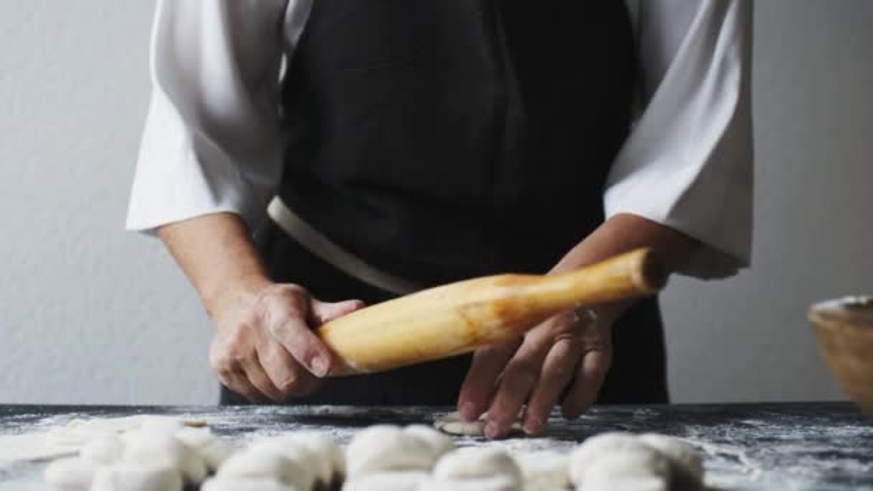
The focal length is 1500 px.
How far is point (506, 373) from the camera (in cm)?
122.4
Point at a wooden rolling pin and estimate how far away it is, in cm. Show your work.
Position in the image: (477, 312)
Endpoints: (333, 349), (661, 269)
Apparent size = sqrt((661 - 333)^2 + (349 - 269)^2) = 338 px
Physical size ≈ 24.4 cm
Distance = focal length * physical size / apparent size = 1500 * 24.4 / 338 = 108.3 cm
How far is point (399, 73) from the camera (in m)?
1.458
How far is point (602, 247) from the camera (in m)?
1.309
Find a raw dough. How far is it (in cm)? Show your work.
Position in the image: (388, 451)
Endpoints: (346, 451), (435, 452)
Apparent size = sqrt((435 - 346)^2 + (452 - 451)^2) = 89 px
Physical size ≈ 5.9 cm
Distance = focal length * physical size / apparent size = 1500 * 5.9 / 89 = 99.4 cm
